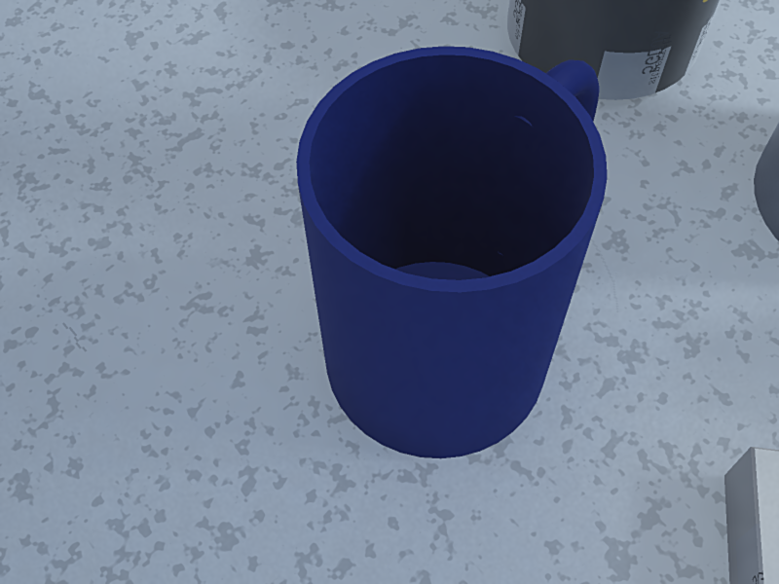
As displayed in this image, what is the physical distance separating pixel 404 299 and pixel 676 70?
0.195m

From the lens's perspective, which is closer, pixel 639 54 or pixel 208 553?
pixel 208 553

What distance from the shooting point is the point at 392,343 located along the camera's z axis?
0.222 metres

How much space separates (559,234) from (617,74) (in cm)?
11.0

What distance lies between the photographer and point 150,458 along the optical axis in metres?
0.284

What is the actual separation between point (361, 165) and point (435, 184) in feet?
0.100

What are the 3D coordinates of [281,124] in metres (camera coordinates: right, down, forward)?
(-0.041, -0.064, 0.351)

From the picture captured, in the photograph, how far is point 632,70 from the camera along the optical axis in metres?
0.334

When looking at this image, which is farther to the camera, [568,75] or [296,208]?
[296,208]

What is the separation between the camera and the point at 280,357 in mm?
301

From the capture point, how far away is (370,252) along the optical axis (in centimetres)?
29.5

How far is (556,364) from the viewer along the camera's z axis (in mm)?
299

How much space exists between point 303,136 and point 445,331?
0.186 ft

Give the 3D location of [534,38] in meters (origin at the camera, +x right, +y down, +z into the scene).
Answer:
(0.054, -0.094, 0.343)

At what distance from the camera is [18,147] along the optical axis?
0.346 meters

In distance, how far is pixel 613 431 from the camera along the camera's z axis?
28.7cm

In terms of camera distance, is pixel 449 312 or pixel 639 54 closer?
pixel 449 312
